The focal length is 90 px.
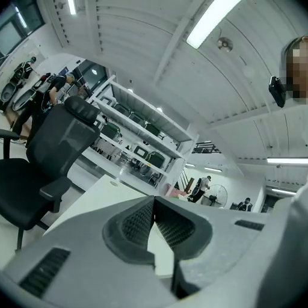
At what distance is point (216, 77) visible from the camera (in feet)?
3.724

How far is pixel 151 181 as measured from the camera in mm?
4368

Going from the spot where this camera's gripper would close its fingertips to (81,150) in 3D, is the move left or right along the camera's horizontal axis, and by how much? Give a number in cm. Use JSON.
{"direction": "left", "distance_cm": 54.0}

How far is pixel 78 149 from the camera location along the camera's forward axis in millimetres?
550

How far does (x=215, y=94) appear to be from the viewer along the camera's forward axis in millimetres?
1484

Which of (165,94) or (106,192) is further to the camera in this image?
(165,94)

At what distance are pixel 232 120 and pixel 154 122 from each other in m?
1.798

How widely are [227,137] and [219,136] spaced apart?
24.9 cm

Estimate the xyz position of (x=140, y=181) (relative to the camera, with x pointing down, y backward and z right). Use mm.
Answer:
(560, -1756, -268)

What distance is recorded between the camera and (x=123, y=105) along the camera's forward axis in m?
1.404

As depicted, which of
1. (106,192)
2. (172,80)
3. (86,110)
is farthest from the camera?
(172,80)

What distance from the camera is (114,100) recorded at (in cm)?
135.2

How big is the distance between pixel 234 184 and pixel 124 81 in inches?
329.73

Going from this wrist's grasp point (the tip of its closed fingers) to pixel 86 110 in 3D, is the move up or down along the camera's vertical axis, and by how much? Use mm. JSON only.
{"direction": "up", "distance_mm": 395}

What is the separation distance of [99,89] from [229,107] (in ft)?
8.433

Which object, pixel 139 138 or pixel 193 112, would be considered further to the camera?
pixel 193 112

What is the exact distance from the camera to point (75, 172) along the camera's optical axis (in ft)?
4.307

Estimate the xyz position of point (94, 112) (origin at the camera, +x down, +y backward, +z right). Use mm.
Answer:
(-335, -611, -475)

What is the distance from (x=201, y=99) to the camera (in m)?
1.826

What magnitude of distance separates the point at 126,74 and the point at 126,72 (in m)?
0.062

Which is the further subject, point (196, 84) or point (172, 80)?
point (172, 80)

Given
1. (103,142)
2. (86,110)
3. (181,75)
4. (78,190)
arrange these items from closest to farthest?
(86,110)
(78,190)
(181,75)
(103,142)

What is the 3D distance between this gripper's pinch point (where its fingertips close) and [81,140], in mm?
732

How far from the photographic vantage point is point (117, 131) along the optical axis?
142.3cm

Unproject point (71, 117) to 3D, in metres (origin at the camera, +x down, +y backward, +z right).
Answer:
(-0.296, -0.545, -0.666)

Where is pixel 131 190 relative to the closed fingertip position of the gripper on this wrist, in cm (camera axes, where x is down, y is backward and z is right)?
(21.8, -50.9, -17.3)

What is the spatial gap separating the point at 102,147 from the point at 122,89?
5.981ft
